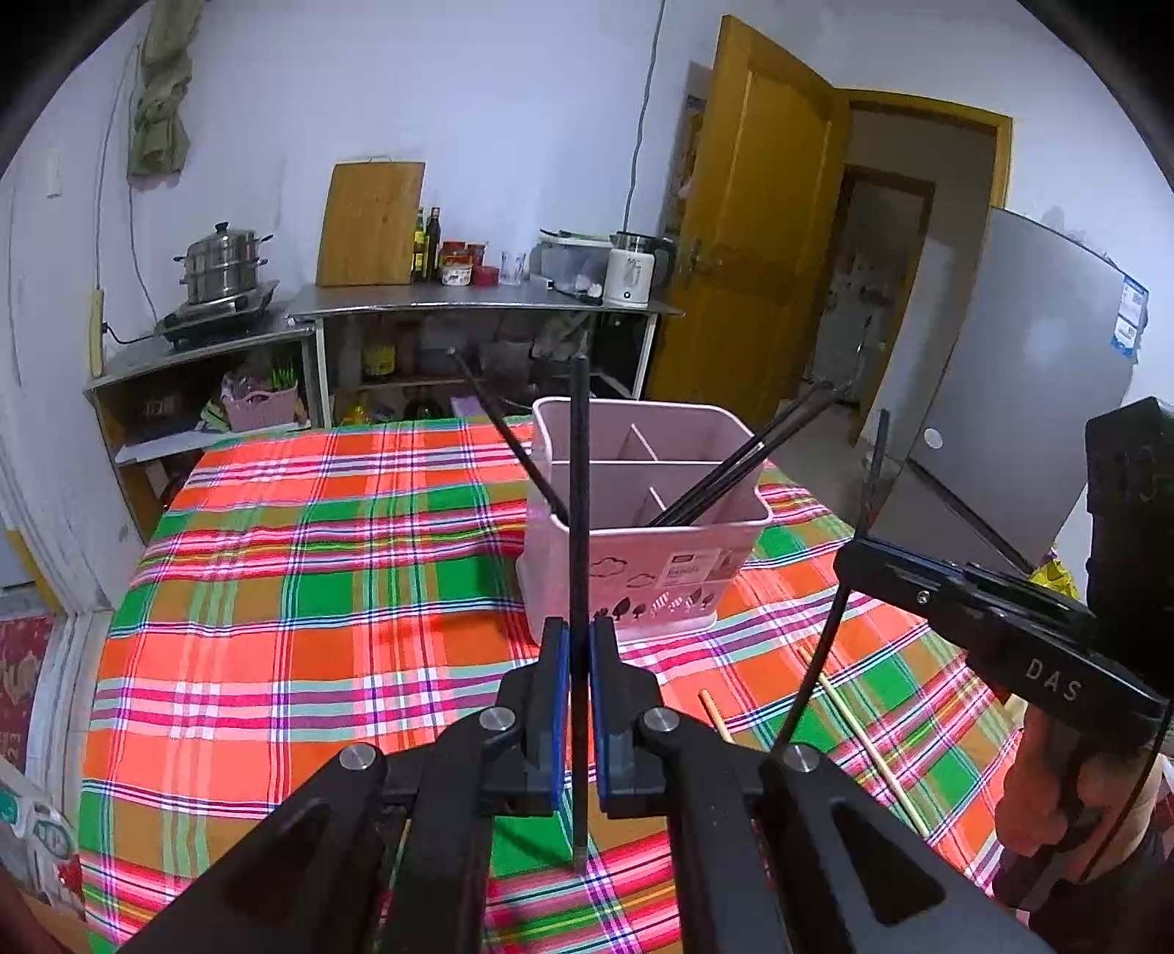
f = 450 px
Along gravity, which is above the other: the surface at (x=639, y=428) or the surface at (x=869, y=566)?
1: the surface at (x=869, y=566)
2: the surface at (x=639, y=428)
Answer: 1
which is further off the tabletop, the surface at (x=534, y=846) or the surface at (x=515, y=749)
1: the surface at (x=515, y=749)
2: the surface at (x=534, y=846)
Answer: 1
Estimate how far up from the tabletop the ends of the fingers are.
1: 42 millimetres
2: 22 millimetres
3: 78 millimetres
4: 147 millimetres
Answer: 4
